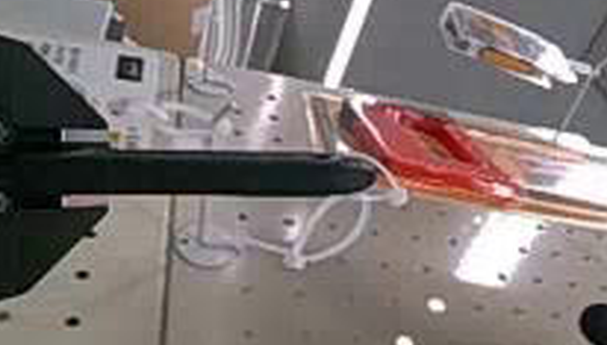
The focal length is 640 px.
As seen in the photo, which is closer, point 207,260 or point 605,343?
point 605,343

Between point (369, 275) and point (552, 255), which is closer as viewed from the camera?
point (369, 275)

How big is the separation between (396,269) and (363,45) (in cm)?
357.6

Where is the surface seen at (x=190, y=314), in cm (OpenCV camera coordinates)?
(-5.6, 7.1, 32.8)

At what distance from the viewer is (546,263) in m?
0.447

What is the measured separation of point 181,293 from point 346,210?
0.136 meters

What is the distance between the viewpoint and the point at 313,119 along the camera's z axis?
14.19 inches

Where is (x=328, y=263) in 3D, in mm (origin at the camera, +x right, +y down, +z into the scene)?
(16, 55, 384)

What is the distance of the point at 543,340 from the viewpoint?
1.258ft

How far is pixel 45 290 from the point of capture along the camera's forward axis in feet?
1.033

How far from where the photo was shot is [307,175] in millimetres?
134

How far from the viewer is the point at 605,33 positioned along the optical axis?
6.353 ft

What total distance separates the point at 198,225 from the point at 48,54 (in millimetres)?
124

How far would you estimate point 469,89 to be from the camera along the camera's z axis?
2.659m

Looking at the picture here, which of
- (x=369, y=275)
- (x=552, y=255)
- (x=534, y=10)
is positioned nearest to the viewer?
(x=369, y=275)

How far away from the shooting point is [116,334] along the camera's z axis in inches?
12.09

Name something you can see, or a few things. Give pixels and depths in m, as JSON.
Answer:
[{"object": "handle", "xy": [228, 175], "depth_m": 0.132}]

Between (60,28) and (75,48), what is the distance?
0.908ft
